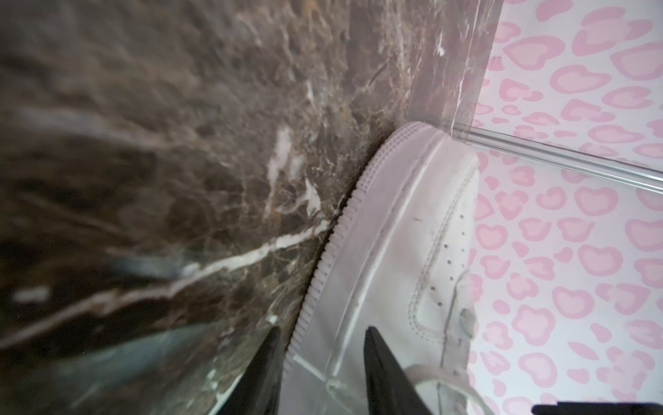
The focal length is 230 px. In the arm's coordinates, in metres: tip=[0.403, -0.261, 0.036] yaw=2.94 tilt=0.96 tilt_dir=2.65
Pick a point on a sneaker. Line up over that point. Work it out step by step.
Sneaker: pixel (390, 281)
Spot straight below the gripper: (275, 304)
Error right in the image ≈ 0.036 m
Error up in the image ≈ 0.006 m
Image right, in the arm's axes = (cos(yaw), sin(yaw)) = (cos(2.94), sin(2.94)) = (-0.980, 0.200)
Image up, in the arm's axes = (-sin(yaw), cos(yaw)) = (-0.200, -0.980)
Move = error right × image right + error up × image up = 0.036 × (-0.980, 0.200) + 0.006 × (-0.200, -0.980) = (-0.036, 0.001) m
New position = tip + move = (0.403, -0.261) + (-0.036, 0.001) = (0.367, -0.260) m
Distance to move = √((-0.036)² + 0.001²) = 0.036 m
Lined up before the move (within 0.02 m)? 0.036 ≥ 0.02, so no
